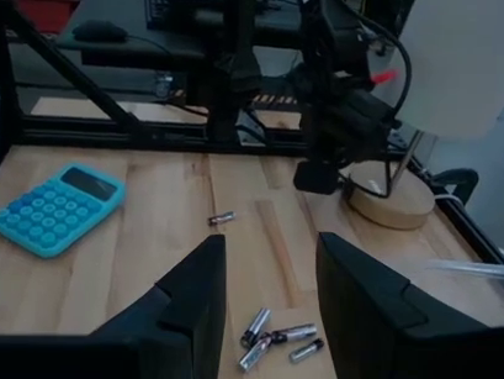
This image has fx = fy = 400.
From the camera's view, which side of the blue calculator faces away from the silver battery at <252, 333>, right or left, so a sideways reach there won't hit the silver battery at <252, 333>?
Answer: left
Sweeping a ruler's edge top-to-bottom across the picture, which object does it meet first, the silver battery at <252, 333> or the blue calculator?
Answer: the blue calculator
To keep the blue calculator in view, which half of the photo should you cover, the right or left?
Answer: right
